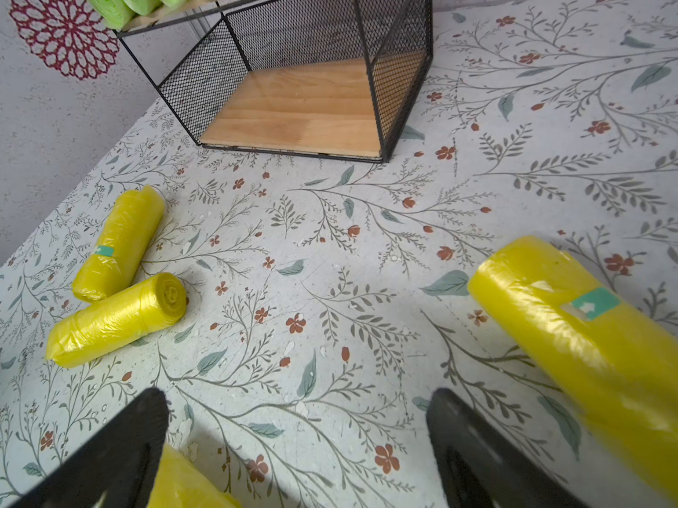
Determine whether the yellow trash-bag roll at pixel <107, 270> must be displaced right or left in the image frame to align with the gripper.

Right.

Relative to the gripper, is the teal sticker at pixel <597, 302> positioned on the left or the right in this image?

Right.

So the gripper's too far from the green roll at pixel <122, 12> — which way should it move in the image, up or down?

Up.

